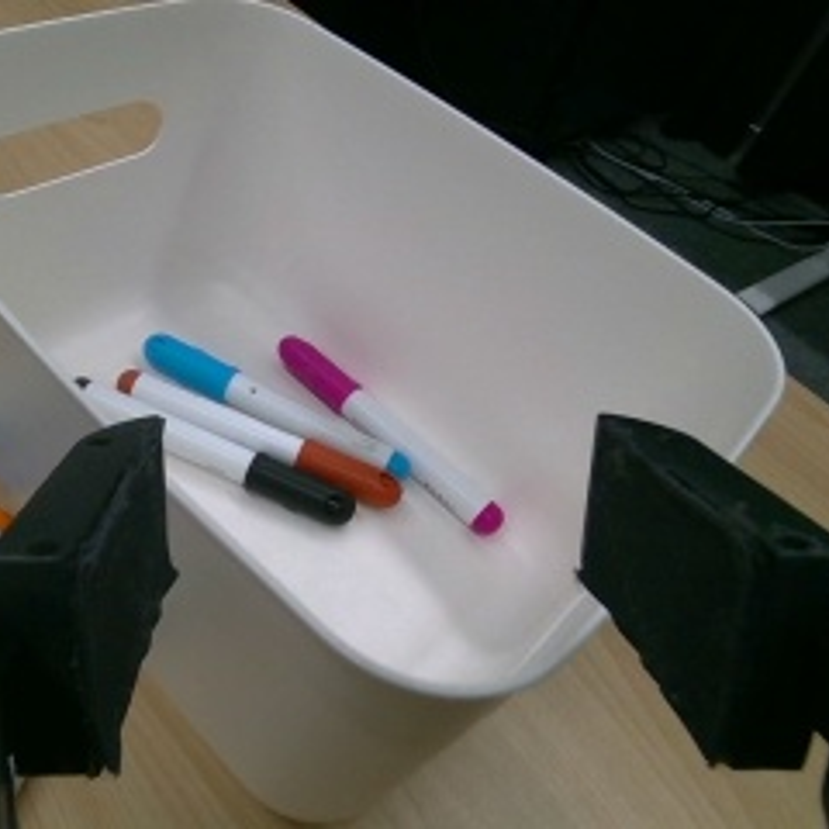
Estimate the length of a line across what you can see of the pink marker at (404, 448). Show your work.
Physical size: about 13.4 cm
Endpoints: (280, 341), (497, 528)
Size in the image = sqrt((497 - 280)^2 + (528 - 341)^2) = 286 px
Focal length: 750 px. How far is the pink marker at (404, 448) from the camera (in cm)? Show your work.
Distance from the camera = focal length * physical size / size in the image = 750 * 13.4 / 286 = 35.1 cm
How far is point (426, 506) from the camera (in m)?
0.337
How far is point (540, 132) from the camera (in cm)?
171.8
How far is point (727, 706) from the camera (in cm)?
7.0
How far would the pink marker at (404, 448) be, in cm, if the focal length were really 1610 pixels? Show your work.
Distance from the camera = focal length * physical size / size in the image = 1610 * 13.4 / 286 = 75.4 cm
